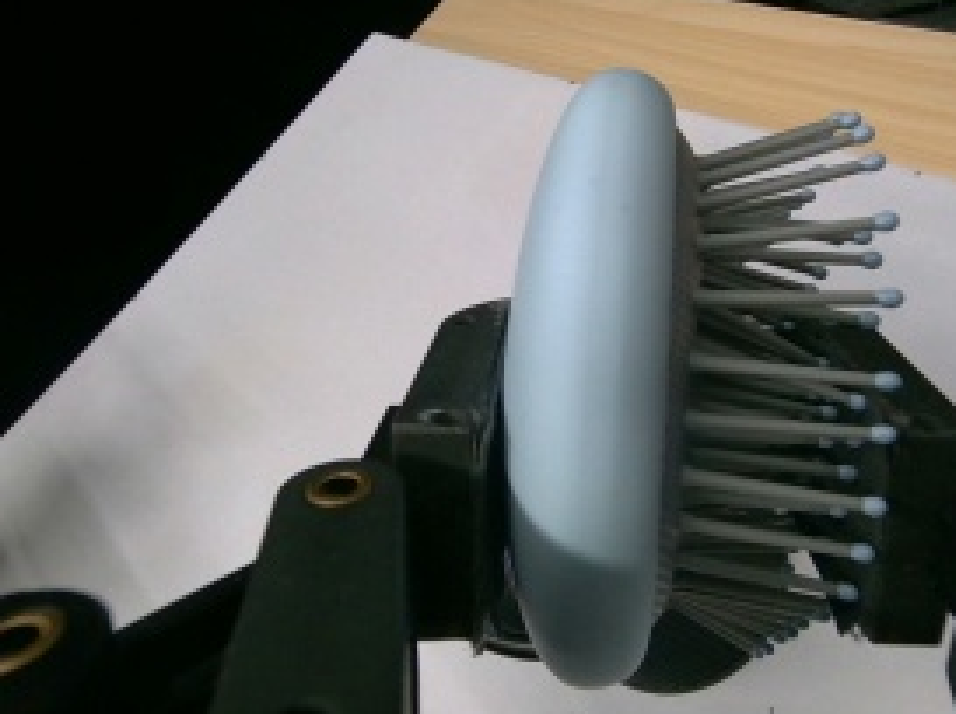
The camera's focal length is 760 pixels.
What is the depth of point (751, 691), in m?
0.235
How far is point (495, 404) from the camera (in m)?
0.080
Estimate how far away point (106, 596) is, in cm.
37.1
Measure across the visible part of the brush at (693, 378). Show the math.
Real span ≈ 4.2 cm
Edges: (506, 378), (905, 378)
Span in the image = 905 - 506 = 399 px
